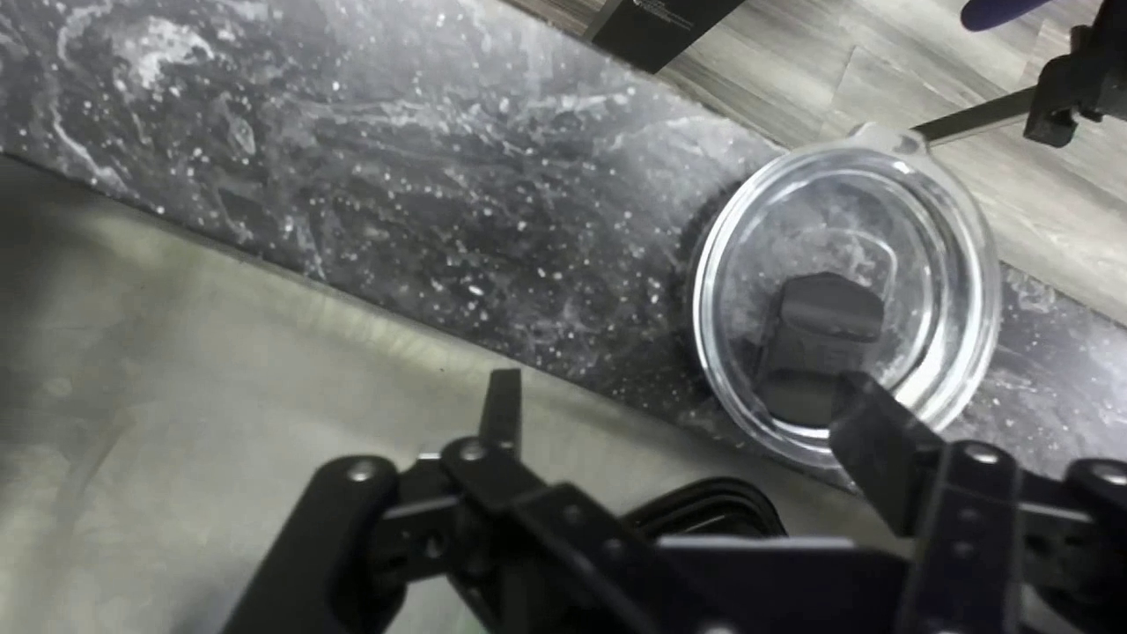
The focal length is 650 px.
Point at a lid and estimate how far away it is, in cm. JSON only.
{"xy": [855, 210], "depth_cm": 18.8}
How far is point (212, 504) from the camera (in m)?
0.291
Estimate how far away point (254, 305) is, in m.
0.280
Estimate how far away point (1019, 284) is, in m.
0.204
